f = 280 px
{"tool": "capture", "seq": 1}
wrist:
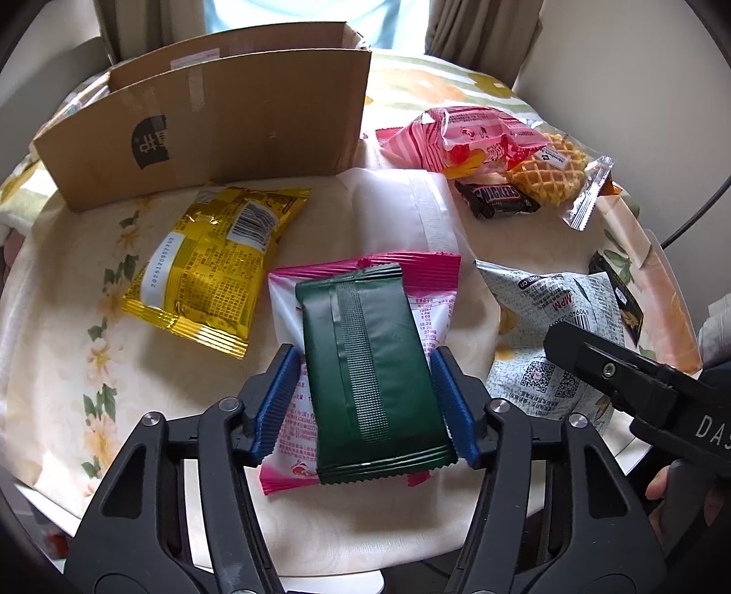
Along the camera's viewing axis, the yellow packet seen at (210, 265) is 0.133 m out.
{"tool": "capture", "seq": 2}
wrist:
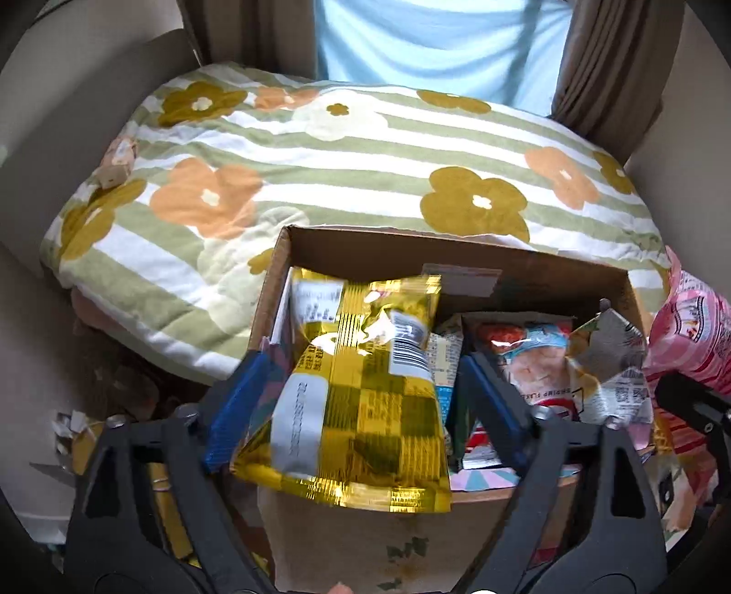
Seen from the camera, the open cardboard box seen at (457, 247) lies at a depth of 0.197 m.
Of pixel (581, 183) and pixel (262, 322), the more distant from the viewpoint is pixel (581, 183).
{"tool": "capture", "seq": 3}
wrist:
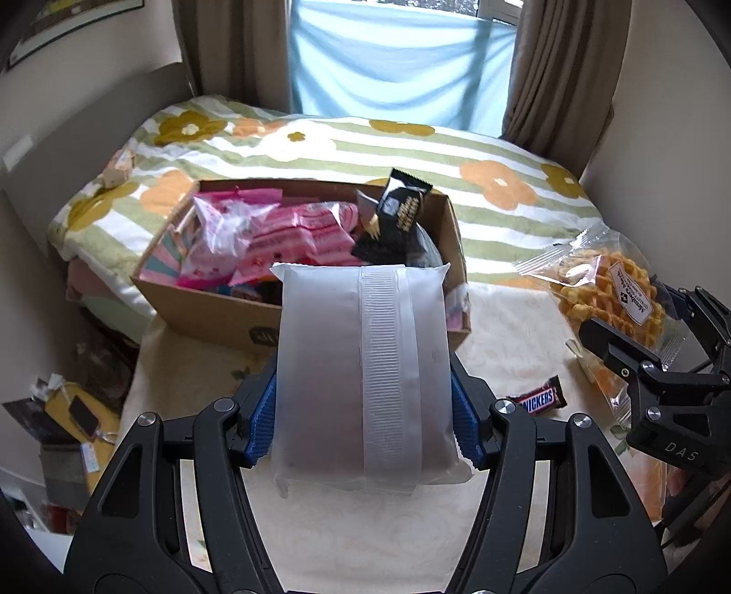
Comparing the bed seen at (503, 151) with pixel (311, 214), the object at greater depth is the bed seen at (503, 151).
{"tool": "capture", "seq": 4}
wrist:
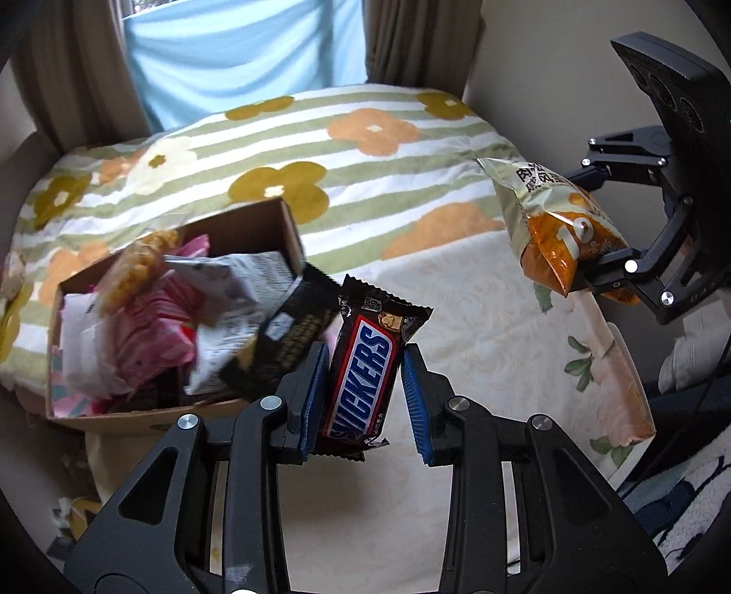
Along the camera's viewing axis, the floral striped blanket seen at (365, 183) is 0.701 m out.
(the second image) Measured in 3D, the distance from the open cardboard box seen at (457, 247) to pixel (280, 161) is 0.603 m.
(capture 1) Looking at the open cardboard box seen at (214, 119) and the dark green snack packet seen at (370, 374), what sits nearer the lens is the dark green snack packet.
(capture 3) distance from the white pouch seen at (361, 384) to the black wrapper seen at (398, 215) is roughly 0.164 m
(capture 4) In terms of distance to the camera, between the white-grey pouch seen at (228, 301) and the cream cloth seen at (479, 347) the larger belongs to the cream cloth.
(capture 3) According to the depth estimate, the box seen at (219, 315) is 0.228 m from the camera.
